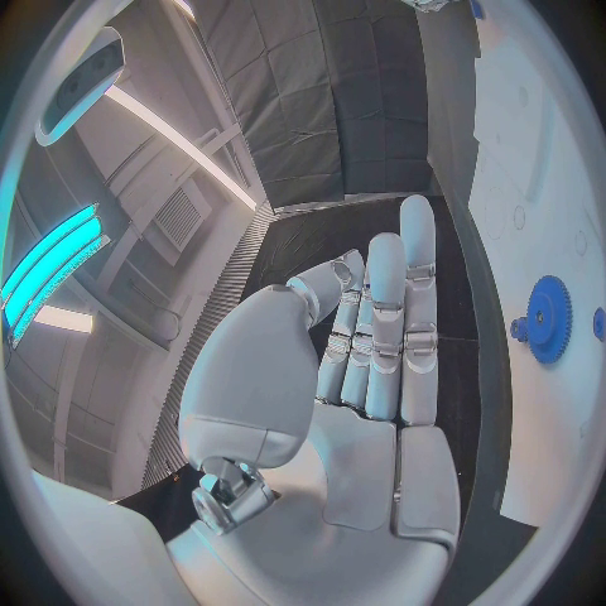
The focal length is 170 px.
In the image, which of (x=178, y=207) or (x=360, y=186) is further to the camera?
(x=178, y=207)

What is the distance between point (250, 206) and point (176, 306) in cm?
110.9

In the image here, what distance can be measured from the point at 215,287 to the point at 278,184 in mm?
818

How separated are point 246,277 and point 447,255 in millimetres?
1234

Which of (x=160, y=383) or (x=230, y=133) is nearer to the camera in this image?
(x=160, y=383)

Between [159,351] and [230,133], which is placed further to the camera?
[230,133]

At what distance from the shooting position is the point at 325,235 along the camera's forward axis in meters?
1.062

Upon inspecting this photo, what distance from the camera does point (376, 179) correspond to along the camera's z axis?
38.40 inches

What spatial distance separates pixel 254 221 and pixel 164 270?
99.1cm

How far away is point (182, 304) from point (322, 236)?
50.53 inches

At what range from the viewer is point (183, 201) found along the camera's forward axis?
1.428 metres

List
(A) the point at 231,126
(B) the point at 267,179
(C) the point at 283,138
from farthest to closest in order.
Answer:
(A) the point at 231,126
(B) the point at 267,179
(C) the point at 283,138

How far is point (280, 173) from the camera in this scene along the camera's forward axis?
1.120 m

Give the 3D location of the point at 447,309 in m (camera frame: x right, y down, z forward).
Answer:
(0.622, 0.022, 0.604)

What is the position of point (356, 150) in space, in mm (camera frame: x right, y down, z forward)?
(310, -747, 868)

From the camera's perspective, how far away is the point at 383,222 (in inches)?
36.64

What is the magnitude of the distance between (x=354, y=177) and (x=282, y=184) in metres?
0.540

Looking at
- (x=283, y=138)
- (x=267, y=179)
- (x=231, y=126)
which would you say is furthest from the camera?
(x=231, y=126)

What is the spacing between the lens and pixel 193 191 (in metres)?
1.516

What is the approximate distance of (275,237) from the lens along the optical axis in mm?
1260

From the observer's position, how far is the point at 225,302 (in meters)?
1.126

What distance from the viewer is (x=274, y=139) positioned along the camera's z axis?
924 millimetres

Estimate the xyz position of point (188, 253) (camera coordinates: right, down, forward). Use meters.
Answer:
(-1.244, -0.431, 1.555)
